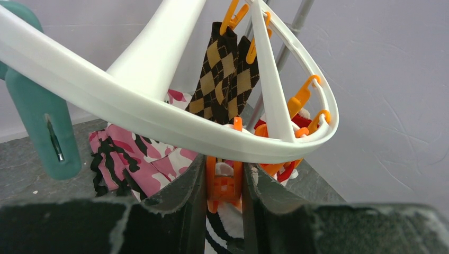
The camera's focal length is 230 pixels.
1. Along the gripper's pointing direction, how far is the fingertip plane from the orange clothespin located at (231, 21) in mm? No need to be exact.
~272 mm
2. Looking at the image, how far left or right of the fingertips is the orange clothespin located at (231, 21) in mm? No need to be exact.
9 mm right
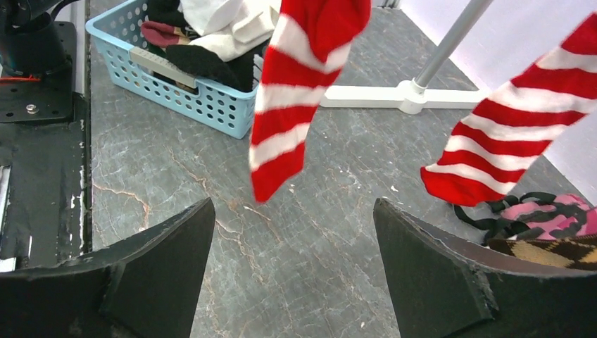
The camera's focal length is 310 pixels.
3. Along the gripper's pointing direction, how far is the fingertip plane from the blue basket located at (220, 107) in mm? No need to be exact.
~202 mm
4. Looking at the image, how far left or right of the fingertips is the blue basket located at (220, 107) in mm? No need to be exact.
89 mm left
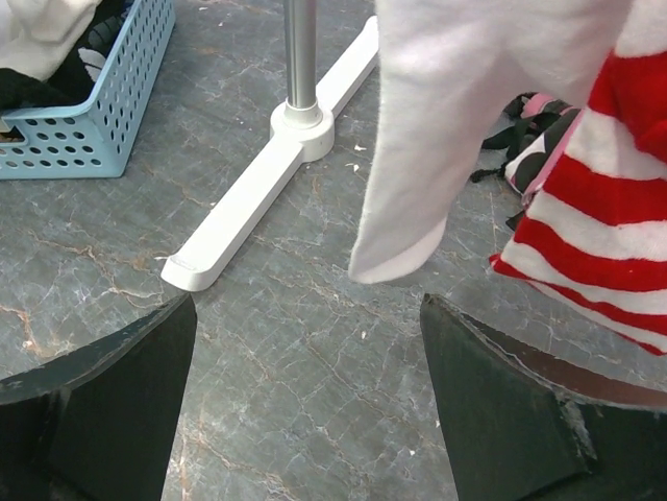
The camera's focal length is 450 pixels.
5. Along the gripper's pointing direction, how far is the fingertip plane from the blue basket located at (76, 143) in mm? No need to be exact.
~213 mm
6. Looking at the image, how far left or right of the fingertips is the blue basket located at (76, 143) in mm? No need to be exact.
188 mm left
